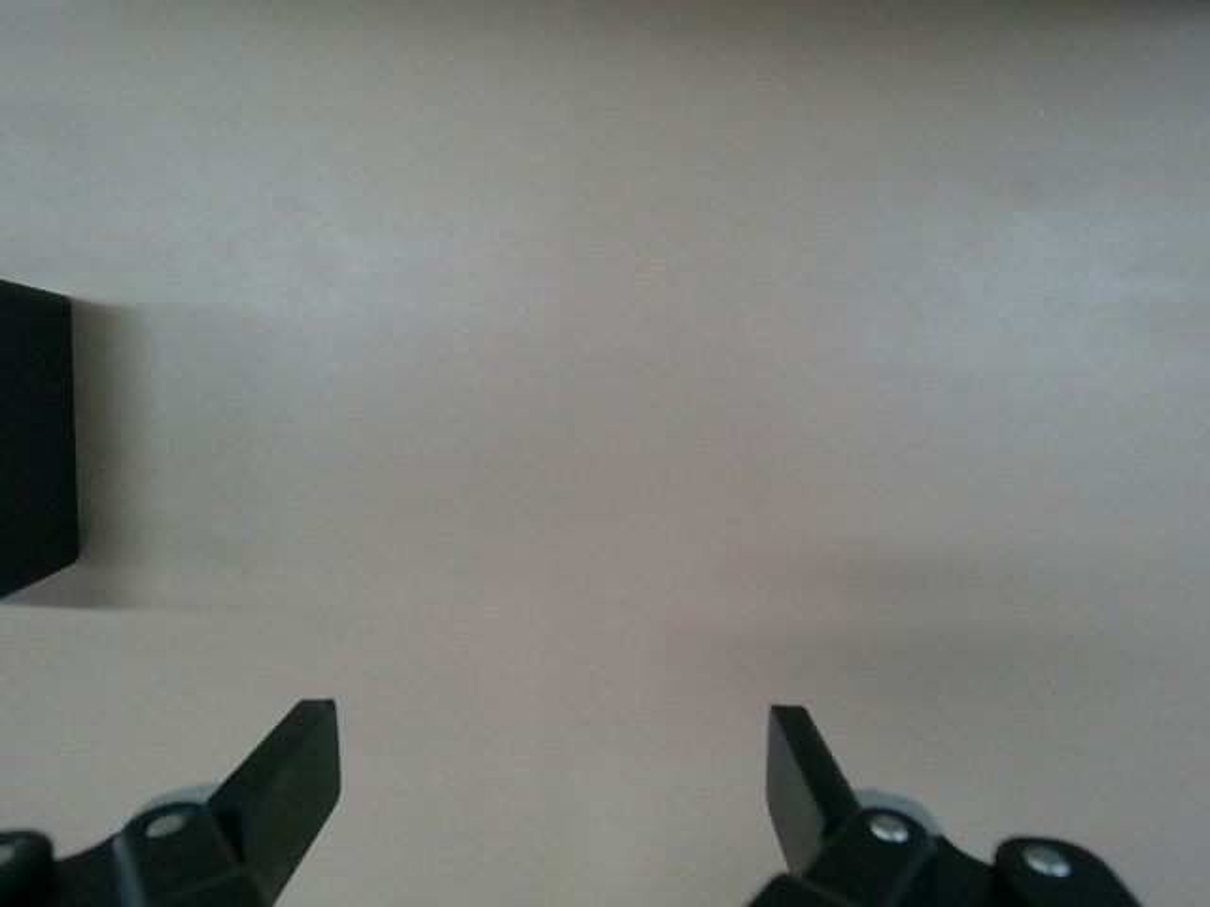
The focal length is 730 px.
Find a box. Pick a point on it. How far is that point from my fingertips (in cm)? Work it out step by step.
Where the fingertips would meet: pixel (561, 722), depth ~ 16.4 cm
Box: pixel (33, 435), depth ~ 54.1 cm
Ahead = object depth - fingertip depth = 54.1 - 16.4 = 37.7 cm
Right of the fingertips ~ -42.0 cm
Down from the fingertips ~ -7.5 cm
Total distance = sqrt(ahead**2 + right**2 + down**2) = sqrt(37.7**2 + (-42.0)**2 + (-7.5)**2) = 56.9 cm
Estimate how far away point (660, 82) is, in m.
0.553
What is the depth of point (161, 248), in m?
0.571
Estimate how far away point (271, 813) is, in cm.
12.0
